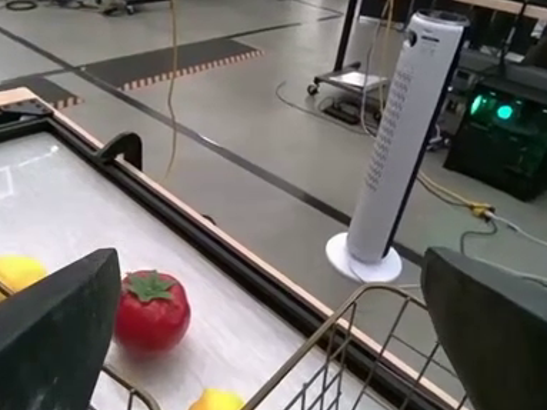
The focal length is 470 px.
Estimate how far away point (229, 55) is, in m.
3.791
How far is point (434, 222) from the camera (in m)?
2.107
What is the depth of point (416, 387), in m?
0.378
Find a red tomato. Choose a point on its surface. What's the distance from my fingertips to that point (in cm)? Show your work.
Where the fingertips would meet: at (274, 271), depth ≈ 10.9 cm
Red tomato: at (149, 309), depth ≈ 36.2 cm
Ahead = object depth − fingertip depth = 36.2 − 10.9 = 25.3 cm
Right of the fingertips ≈ -7.3 cm
Down from the fingertips ≈ 7.2 cm
Total distance = √(ahead² + right² + down²) = √(25.3² + (-7.3)² + 7.2²) = 27.3 cm
